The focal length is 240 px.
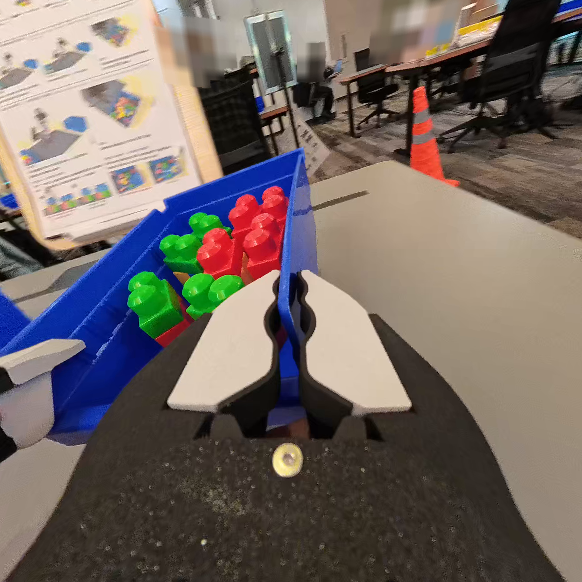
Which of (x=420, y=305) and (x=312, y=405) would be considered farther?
(x=420, y=305)

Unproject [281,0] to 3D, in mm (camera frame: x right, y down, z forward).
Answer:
(-182, -5371, 4518)

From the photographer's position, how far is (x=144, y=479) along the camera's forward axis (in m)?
0.046

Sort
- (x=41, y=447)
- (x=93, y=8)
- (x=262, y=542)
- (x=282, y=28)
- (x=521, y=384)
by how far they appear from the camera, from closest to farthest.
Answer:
(x=262, y=542) → (x=521, y=384) → (x=41, y=447) → (x=93, y=8) → (x=282, y=28)

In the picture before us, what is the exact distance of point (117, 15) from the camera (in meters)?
0.370

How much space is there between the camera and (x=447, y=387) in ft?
0.223

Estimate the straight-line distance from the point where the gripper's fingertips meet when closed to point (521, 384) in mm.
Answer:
216

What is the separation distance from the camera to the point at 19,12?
0.375 metres

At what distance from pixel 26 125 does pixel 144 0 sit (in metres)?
0.266

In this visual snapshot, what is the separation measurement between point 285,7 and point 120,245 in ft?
22.330

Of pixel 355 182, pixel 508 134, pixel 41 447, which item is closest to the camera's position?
pixel 41 447

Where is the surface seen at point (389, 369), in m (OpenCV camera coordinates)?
(0.029, 0.023, 0.073)

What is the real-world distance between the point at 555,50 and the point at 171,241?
608.9 centimetres

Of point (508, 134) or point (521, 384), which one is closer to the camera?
point (521, 384)

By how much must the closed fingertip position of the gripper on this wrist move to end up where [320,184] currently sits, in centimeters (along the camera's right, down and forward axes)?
(8.3, -28.2, 52.6)

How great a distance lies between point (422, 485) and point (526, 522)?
0.185m

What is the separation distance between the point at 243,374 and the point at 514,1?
2.932m

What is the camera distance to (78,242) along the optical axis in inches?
16.48

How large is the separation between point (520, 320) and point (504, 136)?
9.566ft

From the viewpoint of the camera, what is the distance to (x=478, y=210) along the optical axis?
39.4cm

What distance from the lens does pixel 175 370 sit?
7.2 centimetres

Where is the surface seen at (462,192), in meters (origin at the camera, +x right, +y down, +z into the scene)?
(0.313, -0.181, 0.447)

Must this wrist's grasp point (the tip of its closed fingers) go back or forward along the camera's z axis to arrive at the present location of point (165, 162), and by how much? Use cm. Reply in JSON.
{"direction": "forward", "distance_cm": 25.0}

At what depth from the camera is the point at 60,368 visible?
18.5 cm

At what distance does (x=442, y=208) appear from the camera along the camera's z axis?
0.426m

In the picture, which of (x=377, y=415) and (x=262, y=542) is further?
(x=377, y=415)

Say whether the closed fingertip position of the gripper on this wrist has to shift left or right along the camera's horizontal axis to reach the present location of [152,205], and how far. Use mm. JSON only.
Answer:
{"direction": "left", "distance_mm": 228}
